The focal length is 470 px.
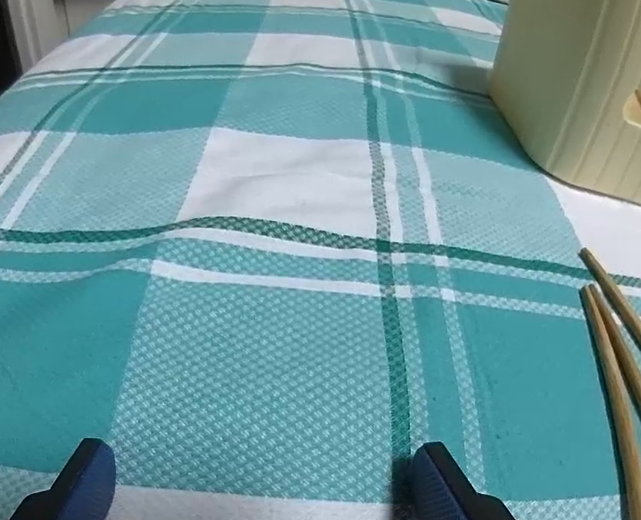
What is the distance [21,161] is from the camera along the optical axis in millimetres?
199

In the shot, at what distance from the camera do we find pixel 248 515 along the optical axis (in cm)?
10.2

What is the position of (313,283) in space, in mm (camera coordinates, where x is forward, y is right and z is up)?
(159, -2, -8)

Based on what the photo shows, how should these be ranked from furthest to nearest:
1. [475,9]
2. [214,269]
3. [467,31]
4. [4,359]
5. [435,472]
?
1. [475,9]
2. [467,31]
3. [214,269]
4. [4,359]
5. [435,472]

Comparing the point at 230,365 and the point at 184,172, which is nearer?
the point at 230,365

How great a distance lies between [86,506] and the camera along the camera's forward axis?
0.081 meters

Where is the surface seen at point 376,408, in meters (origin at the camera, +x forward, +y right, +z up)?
(0.128, 0.016, -0.041)

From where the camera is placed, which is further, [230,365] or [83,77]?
[83,77]

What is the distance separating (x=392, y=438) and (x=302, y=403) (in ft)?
0.088

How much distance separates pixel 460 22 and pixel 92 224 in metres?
0.446

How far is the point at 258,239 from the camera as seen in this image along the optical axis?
0.171m

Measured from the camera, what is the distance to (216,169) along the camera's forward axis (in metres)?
0.201

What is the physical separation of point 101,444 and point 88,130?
18.1 centimetres

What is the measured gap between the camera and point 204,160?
0.673 feet

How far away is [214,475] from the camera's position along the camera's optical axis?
108 mm

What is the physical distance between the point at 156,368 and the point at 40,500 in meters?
0.059

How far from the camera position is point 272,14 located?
15.42 inches

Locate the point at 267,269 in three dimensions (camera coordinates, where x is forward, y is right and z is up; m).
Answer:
(0.160, -0.018, -0.003)

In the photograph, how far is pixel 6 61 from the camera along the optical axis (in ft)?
1.755

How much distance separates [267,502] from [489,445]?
2.56 inches

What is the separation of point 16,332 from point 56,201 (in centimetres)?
7.1

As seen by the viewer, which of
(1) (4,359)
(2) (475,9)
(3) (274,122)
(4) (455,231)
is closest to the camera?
(1) (4,359)

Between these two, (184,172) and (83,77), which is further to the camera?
(83,77)
